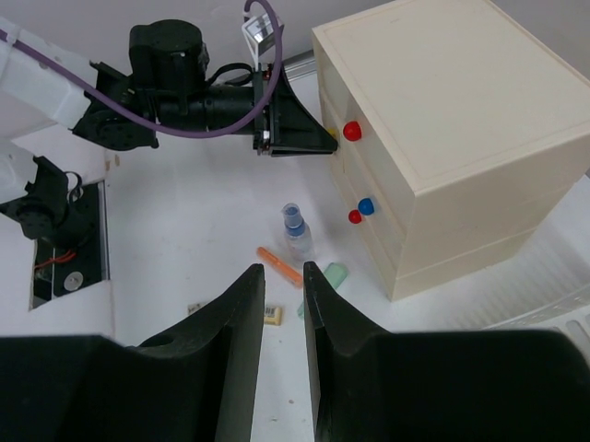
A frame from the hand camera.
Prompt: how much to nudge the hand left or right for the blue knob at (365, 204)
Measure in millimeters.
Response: 80 to the right

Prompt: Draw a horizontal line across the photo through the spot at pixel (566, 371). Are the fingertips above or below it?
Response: Above

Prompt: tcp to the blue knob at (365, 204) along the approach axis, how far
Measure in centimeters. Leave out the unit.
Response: 18.5

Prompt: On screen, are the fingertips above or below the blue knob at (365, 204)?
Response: Below

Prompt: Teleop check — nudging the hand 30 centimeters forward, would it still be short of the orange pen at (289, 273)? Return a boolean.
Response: False

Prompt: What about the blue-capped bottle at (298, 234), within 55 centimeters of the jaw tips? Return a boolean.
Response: True

